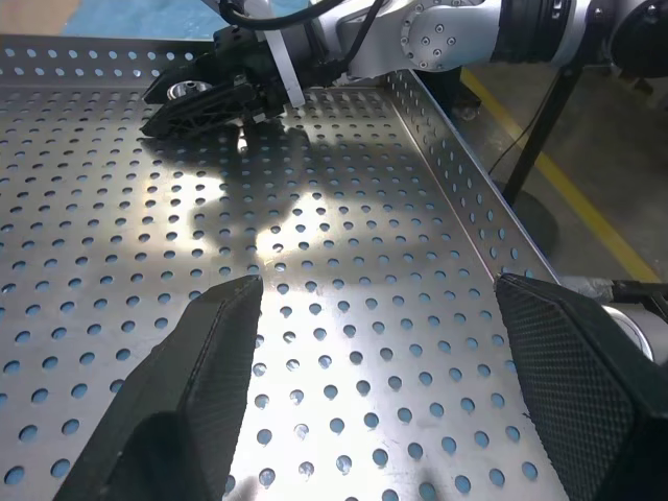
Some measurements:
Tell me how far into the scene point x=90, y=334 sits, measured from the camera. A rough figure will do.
Approx. 0.19 m.
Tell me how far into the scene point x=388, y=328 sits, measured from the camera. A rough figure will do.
Approx. 0.21 m.
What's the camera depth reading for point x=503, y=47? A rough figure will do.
Approx. 0.28 m.
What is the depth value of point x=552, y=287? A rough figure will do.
Approx. 0.09 m.
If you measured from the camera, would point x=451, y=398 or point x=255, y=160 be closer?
Point x=451, y=398.
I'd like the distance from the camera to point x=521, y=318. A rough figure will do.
Approx. 0.09 m.
